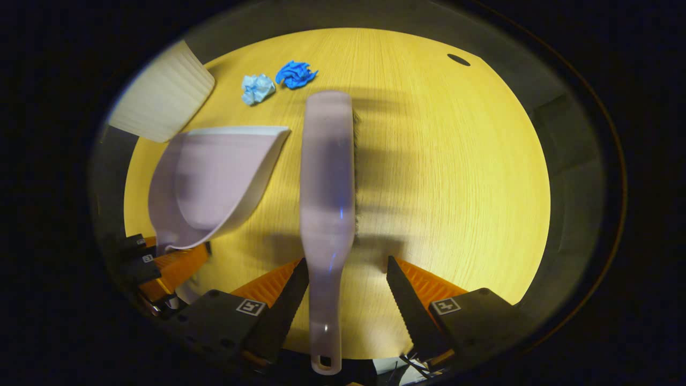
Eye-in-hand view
(1) Can you estimate how far the dark blue wad seen at <296, 74> is from the yellow desktop seen at <455, 177>?
Solution: 23 cm
(2) Would the yellow desktop seen at <455, 177> be more than 25 cm from the camera in this shot?
Solution: Nope
(3) How far off is the dark blue wad seen at <296, 74> from whoever took this picture?
Solution: 16 cm
